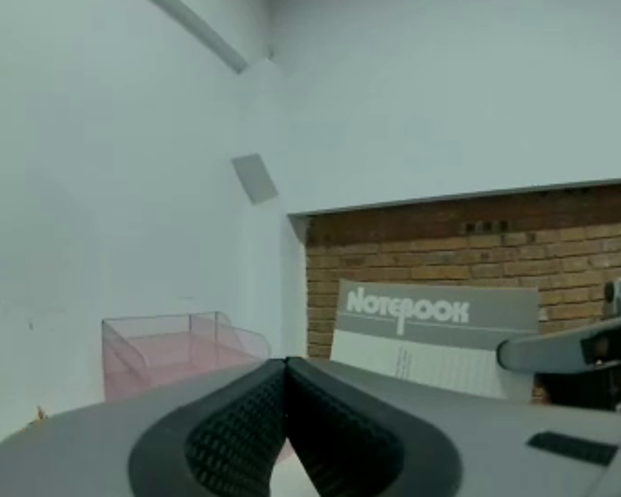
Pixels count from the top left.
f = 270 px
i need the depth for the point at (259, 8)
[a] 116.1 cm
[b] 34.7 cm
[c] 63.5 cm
[a] 116.1 cm
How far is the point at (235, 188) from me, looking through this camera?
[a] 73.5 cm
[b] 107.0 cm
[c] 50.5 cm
[b] 107.0 cm
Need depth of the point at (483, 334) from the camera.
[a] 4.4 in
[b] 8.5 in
[b] 8.5 in
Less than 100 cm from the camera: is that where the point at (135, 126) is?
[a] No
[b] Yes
[b] Yes
